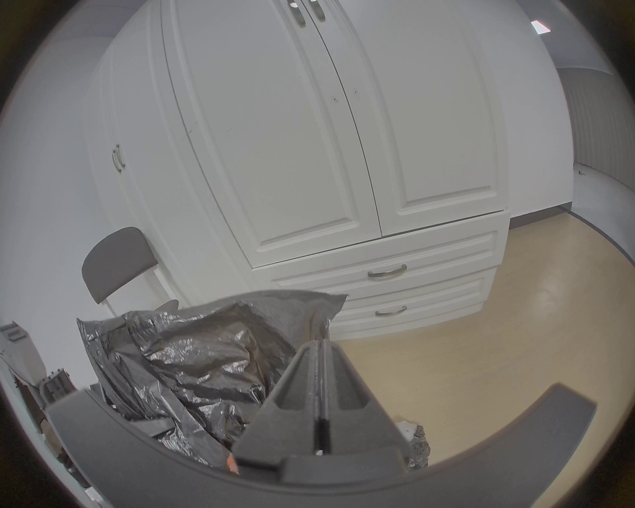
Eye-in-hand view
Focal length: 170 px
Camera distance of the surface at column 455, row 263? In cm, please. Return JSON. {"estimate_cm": 41.7}
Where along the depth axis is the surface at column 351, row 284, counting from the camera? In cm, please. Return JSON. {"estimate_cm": 50.2}
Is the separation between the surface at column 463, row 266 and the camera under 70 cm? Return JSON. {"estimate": true}
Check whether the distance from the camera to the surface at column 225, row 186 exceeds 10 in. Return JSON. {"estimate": true}
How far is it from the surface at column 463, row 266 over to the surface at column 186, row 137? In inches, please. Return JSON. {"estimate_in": 34.2}
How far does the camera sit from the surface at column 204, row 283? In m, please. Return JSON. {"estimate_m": 0.606}
